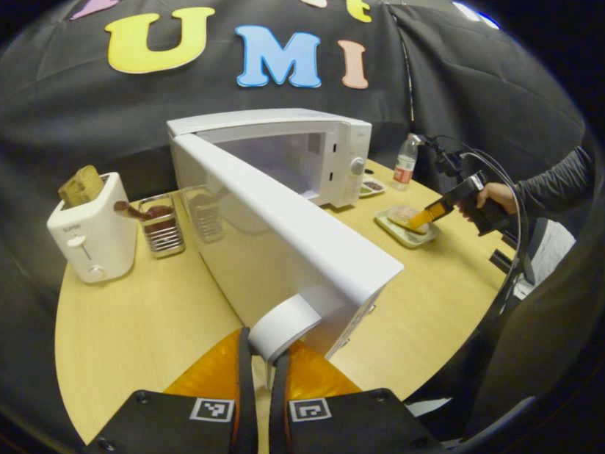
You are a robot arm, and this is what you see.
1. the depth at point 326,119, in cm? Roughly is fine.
approximately 44 centimeters
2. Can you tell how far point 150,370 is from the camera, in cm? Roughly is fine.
approximately 22 centimeters
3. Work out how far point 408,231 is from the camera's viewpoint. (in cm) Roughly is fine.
approximately 57 centimeters
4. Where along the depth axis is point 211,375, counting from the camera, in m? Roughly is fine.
approximately 0.08 meters
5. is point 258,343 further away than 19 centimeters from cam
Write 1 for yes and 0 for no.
0
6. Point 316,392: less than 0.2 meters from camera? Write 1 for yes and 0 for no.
1
